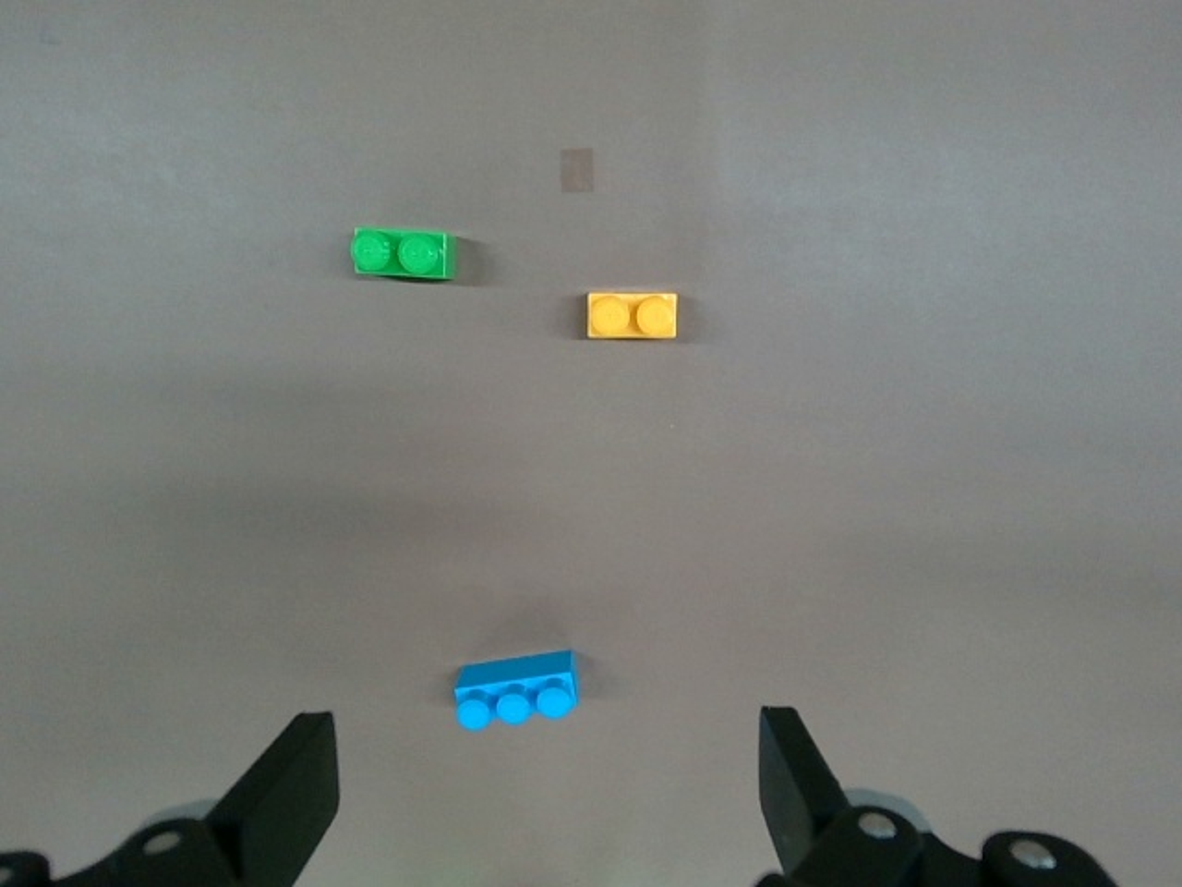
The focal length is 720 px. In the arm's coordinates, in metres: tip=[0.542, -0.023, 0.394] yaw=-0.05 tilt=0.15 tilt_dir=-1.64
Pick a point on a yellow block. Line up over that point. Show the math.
Yellow block: pixel (632, 316)
Going straight down, the gripper lands at: (584, 409)
Gap right in the picture ≈ 0.035 m
Gap up in the picture ≈ 0.072 m
Picture right, in the arm's axes = (cos(yaw), sin(yaw)) = (cos(-0.05), sin(-0.05)) = (0.999, -0.050)
Picture up, in the arm's axes = (-sin(yaw), cos(yaw)) = (0.050, 0.999)
Move = gap right * picture right + gap up * picture up = 0.035 * (0.999, -0.050) + 0.072 * (0.050, 0.999) = (0.039, 0.070) m
Goal = tip + move = (0.542, -0.023) + (0.039, 0.070) = (0.581, 0.047) m
Distance to move = sqrt(0.039^2 + 0.070^2) = 0.080 m
Already lined up (within 0.02 m)? 0.080 >= 0.02, so no
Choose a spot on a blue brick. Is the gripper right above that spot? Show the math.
Blue brick: pixel (518, 692)
Going straight down, the gripper lands at: (584, 409)
Gap right in the picture ≈ -0.056 m
Gap up in the picture ≈ -0.216 m
Picture right, in the arm's axes = (cos(yaw), sin(yaw)) = (cos(-0.05), sin(-0.05)) = (0.999, -0.050)
Picture up, in the arm's axes = (-sin(yaw), cos(yaw)) = (0.050, 0.999)
Move = gap right * picture right + gap up * picture up = -0.056 * (0.999, -0.050) + (-0.216) * (0.050, 0.999) = (-0.067, -0.213) m
Goal = tip + move = (0.542, -0.023) + (-0.067, -0.213) = (0.475, -0.236) m
Distance to move = sqrt((-0.067)^2 + (-0.213)^2) = 0.223 m
Lined up (within 0.02 m)? 0.223 >= 0.02, so no
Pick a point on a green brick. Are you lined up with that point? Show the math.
Green brick: pixel (403, 250)
Going straight down, the gripper lands at: (584, 409)
Gap right in the picture ≈ -0.120 m
Gap up in the picture ≈ 0.120 m
Picture right, in the arm's axes = (cos(yaw), sin(yaw)) = (cos(-0.05), sin(-0.05)) = (0.999, -0.050)
Picture up, in the arm's axes = (-sin(yaw), cos(yaw)) = (0.050, 0.999)
Move = gap right * picture right + gap up * picture up = -0.120 * (0.999, -0.050) + 0.120 * (0.050, 0.999) = (-0.114, 0.126) m
Goal = tip + move = (0.542, -0.023) + (-0.114, 0.126) = (0.428, 0.103) m
Distance to move = sqrt((-0.114)^2 + 0.126^2) = 0.170 m
Lined up (within 0.02 m)? 0.170 >= 0.02, so no
